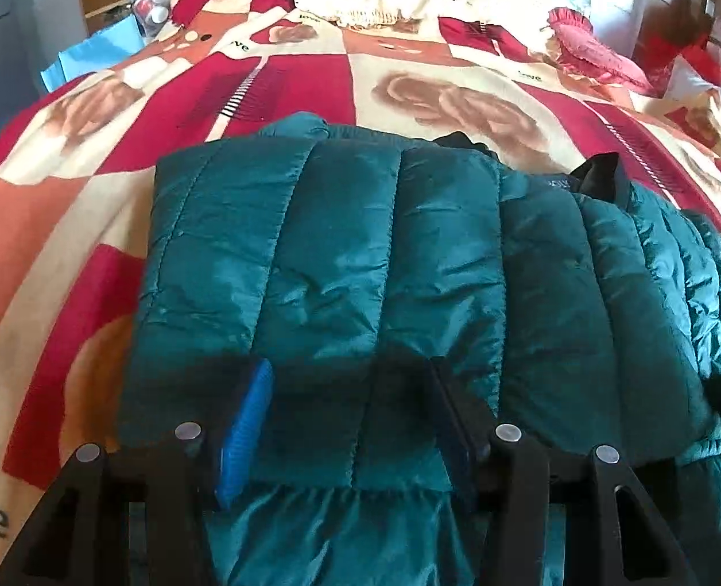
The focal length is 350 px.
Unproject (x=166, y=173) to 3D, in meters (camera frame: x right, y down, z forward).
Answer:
(-0.108, -0.066, 0.168)

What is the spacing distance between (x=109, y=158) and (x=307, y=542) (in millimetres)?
364

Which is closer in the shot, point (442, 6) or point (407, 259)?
point (407, 259)

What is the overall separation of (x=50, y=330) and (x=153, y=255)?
0.116m

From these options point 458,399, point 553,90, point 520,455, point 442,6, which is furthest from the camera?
point 442,6

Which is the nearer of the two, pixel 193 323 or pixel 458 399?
pixel 458 399

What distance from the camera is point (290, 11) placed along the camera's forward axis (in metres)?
0.629

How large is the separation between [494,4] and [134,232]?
1029 mm

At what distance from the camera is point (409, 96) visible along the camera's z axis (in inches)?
14.01

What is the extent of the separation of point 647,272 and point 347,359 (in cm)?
16.4

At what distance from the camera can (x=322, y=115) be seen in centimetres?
31.3

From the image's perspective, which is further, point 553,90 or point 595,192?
point 553,90

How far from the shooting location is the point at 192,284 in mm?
129

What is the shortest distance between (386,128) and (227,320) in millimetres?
253

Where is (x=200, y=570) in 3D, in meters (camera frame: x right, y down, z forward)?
(-0.025, 0.045, 0.040)

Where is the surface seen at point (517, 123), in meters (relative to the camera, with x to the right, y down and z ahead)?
(0.179, -0.188, 0.338)

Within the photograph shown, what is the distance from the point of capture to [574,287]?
134mm

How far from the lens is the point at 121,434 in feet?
0.349

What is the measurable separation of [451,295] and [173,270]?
11.2 centimetres

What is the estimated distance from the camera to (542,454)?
0.220 feet

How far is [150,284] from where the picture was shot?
0.426 feet

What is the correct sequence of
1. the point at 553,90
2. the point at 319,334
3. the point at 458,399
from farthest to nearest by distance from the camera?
the point at 553,90, the point at 319,334, the point at 458,399

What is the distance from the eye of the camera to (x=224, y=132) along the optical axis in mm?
283
